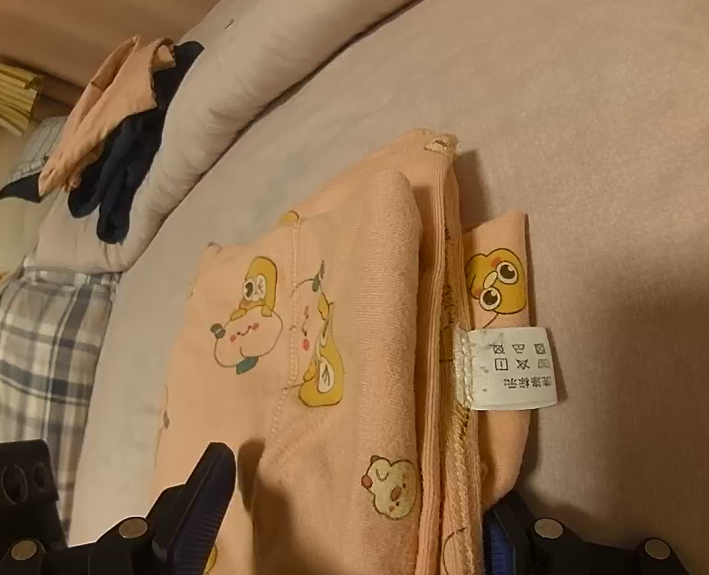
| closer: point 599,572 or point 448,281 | point 599,572 |
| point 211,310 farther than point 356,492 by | 10.2 centimeters |
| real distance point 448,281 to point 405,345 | 2.3 centimeters |
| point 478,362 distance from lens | 9.4 centimeters |
